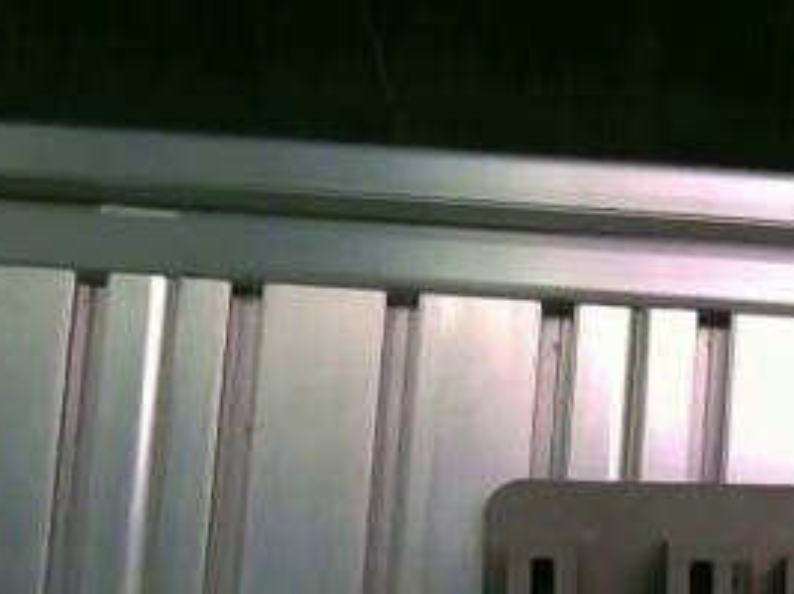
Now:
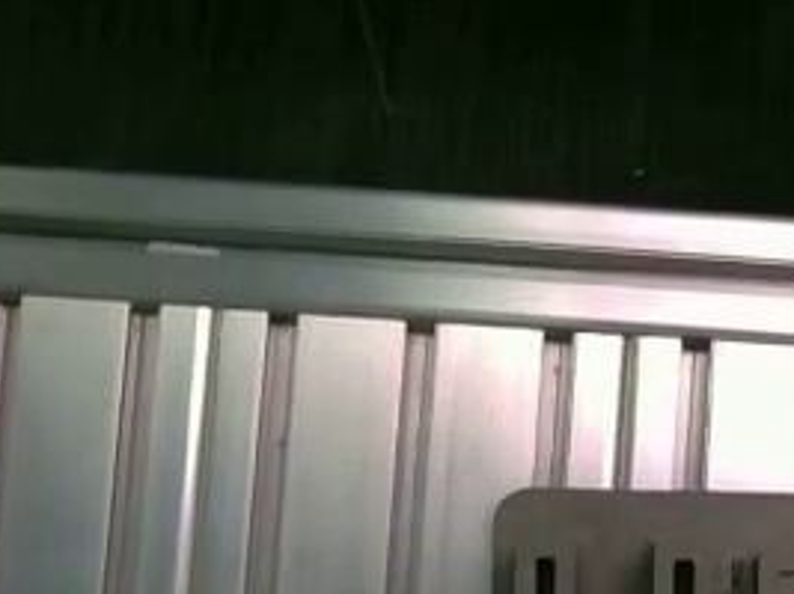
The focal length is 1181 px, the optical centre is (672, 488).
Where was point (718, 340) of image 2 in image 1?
[739, 313]
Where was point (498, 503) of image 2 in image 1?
[489, 497]
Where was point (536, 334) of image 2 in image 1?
[533, 306]
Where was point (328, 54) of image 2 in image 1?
[326, 40]
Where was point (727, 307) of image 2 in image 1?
[749, 276]
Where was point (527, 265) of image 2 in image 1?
[523, 230]
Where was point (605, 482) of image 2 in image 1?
[611, 473]
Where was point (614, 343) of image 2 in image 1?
[621, 316]
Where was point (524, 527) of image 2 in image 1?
[519, 524]
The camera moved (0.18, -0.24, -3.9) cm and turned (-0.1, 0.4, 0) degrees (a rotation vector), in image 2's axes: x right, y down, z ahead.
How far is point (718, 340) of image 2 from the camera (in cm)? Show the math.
Match in image 1: (739, 313)
Lens distortion: small
Without the rotation = (739, 313) rotated by (0.1, -0.4, 0) degrees = (731, 311)
Shift in y = 311 - 340 = -29 px
Pixels from centre = 311 - 488 = -177 px
Depth = (focal length × move down - pixels from centre × move ahead) / shift = (1181 × (-0.24) - (-177) × (-3.9)) / (-29) = (-283.44 - 690.3) / (-29) = -973.74 / (-29) = 33.6 cm
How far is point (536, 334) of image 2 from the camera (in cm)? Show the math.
Match in image 1: (533, 306)
Lens distortion: small
Without the rotation = (533, 306) rotated by (0.1, -0.4, 0) degrees = (525, 304)
Shift in y = 304 - 334 = -30 px
Pixels from centre = 304 - 488 = -184 px
Depth = (focal length × move down - pixels from centre × move ahead) / shift = (1181 × (-0.24) - (-184) × (-3.9)) / (-30) = (-283.44 - 717.6) / (-30) = -1001.04 / (-30) = 33.4 cm
